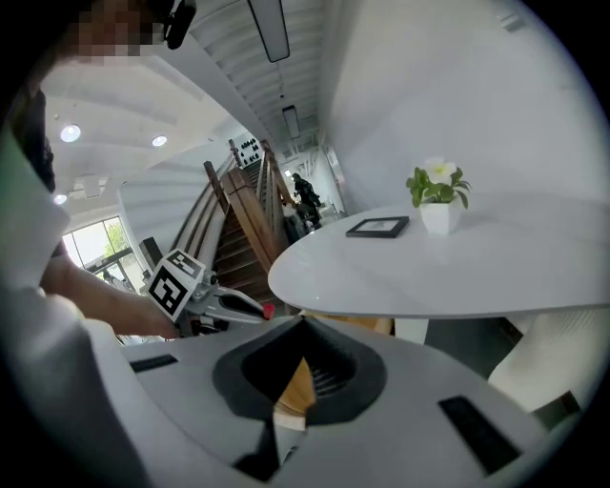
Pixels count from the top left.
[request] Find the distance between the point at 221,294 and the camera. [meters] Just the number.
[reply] 0.221
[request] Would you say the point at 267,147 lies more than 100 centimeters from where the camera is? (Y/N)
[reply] Y.
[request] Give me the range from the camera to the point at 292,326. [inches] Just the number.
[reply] 3.6
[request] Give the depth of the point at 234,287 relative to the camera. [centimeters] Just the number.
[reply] 165.0
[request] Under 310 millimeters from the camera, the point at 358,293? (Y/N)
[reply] Y.
